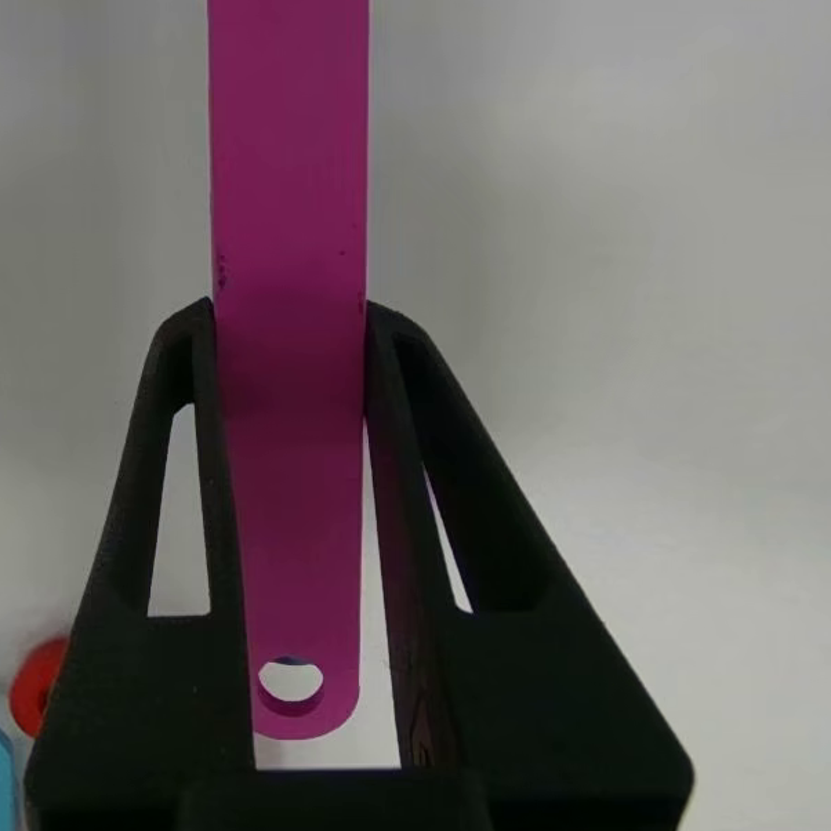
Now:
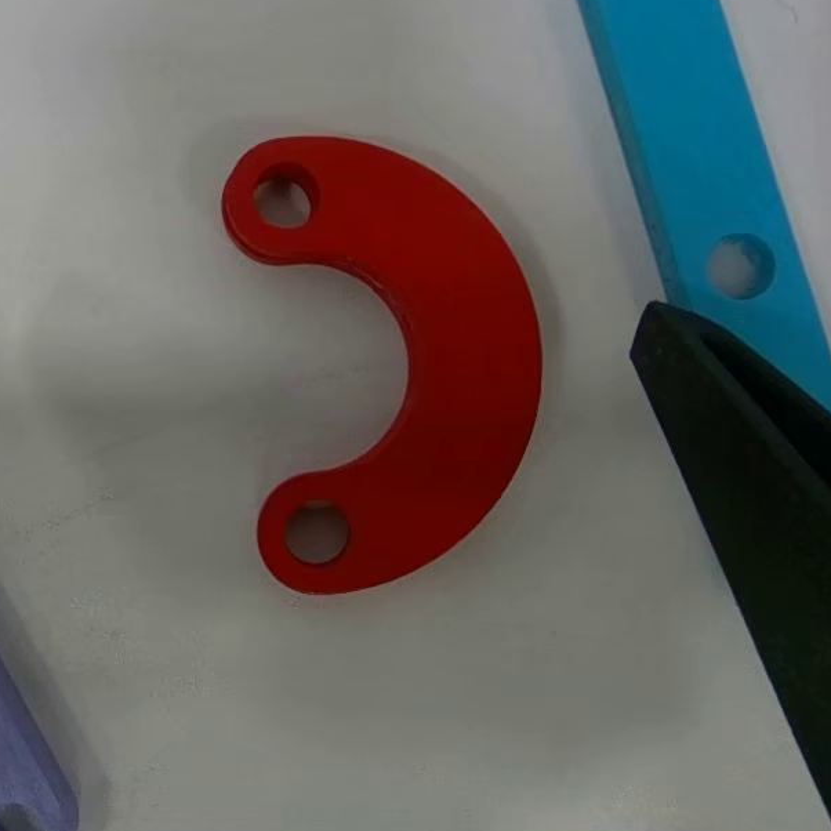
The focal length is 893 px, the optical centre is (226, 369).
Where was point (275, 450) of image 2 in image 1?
out of view
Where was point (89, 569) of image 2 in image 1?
out of view
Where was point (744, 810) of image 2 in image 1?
out of view
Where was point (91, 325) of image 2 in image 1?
out of view
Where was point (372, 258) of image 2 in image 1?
out of view
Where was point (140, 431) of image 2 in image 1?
out of view
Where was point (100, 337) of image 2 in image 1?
out of view
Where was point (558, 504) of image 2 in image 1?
out of view
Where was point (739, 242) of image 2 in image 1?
out of view
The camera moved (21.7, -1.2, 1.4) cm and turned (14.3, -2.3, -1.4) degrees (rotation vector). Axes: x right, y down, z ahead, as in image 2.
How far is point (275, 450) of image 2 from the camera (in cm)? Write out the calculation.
Match in image 1: out of view, so can't triangulate
Depth ≈ 14.3 cm
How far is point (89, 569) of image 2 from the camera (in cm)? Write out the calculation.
Match in image 1: out of view, so can't triangulate
Depth ≈ 14.2 cm
